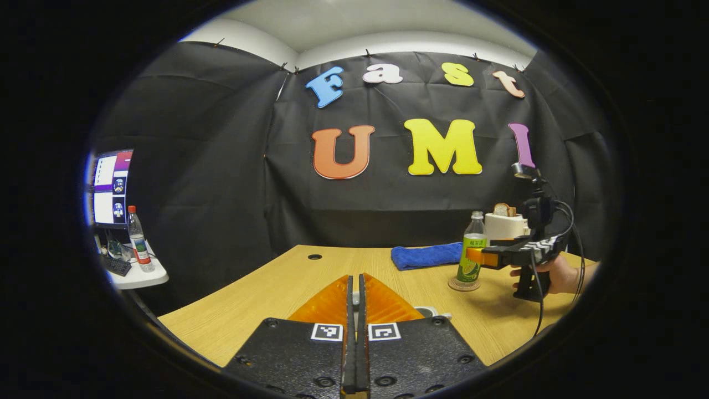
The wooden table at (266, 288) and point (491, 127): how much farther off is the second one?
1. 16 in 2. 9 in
2

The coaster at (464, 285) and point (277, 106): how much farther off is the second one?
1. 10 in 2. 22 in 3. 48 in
2

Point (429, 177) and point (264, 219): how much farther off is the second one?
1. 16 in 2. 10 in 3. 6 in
3

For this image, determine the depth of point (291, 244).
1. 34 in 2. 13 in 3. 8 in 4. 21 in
1

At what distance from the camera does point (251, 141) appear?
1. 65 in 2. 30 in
2

